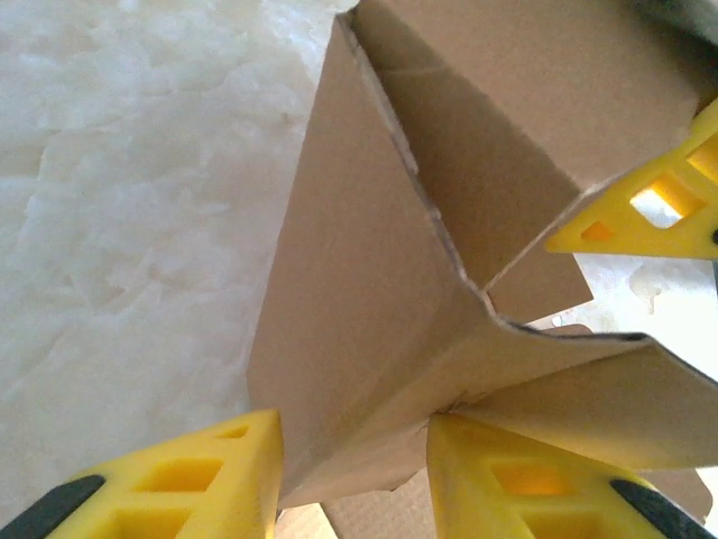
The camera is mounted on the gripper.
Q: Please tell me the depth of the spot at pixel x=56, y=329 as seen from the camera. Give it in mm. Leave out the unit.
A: 184
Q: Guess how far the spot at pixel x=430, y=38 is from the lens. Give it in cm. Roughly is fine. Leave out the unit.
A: 6
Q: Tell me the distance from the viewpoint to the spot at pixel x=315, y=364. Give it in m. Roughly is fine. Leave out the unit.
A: 0.10
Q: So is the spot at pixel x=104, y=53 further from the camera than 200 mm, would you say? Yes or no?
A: yes
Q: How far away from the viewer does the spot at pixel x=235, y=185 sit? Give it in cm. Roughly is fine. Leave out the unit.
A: 25
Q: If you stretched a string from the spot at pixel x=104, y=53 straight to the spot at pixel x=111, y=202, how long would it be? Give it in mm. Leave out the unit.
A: 109
